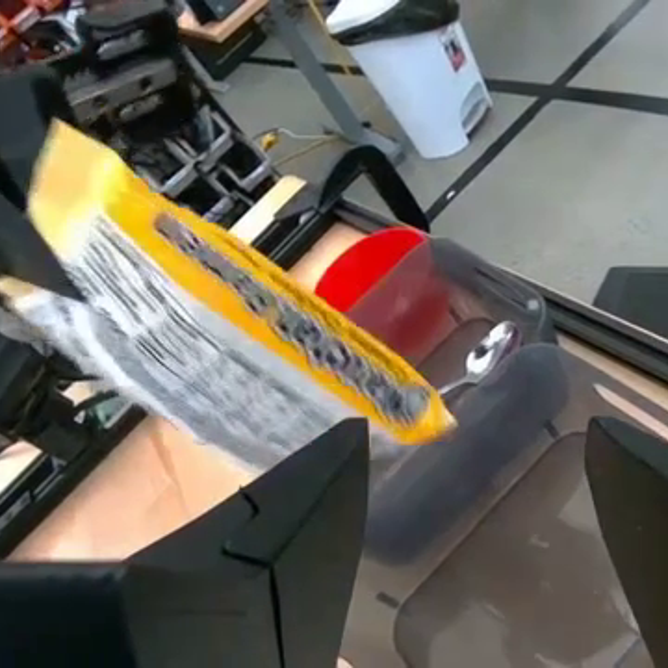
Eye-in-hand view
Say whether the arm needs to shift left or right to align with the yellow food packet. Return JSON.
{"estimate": "left"}

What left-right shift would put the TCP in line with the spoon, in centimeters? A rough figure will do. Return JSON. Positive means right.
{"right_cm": 4}

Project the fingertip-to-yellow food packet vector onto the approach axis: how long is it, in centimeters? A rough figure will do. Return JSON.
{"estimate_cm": 6}

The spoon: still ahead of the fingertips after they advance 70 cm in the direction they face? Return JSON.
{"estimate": false}

